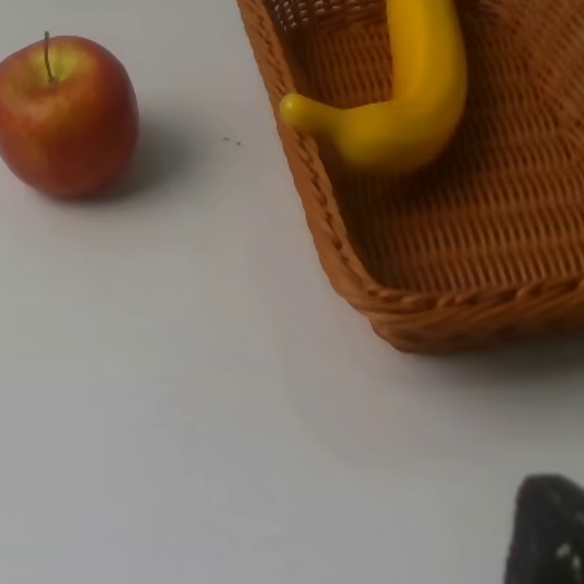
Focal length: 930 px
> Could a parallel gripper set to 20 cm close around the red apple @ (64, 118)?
yes
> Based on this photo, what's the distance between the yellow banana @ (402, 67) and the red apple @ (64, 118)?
around 18.2 cm
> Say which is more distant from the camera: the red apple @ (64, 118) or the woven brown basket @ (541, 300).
the red apple
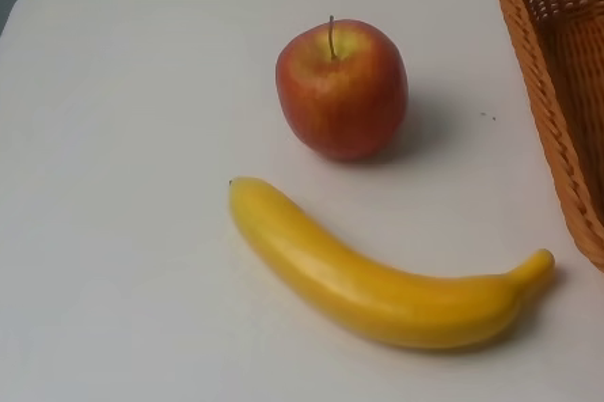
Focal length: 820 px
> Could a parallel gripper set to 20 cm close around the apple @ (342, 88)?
yes
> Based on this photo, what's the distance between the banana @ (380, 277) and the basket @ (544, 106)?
around 13.2 cm
